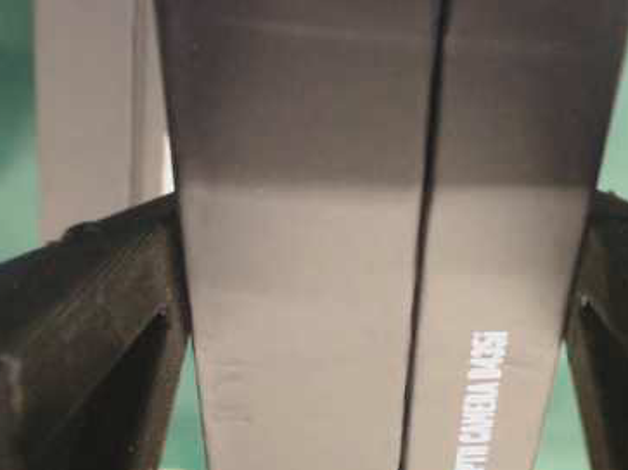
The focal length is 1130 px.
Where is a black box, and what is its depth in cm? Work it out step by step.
Location: (388, 182)
Endpoints: (173, 149), (602, 149)
Span in the image = 602 − 173 = 429 px
True span ≈ 4.7 cm
Depth = focal length × true span / span in the image = 1130 × 4.7 / 429 = 12.4 cm
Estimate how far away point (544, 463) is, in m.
0.54
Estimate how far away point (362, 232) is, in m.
0.13
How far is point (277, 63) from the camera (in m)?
0.11
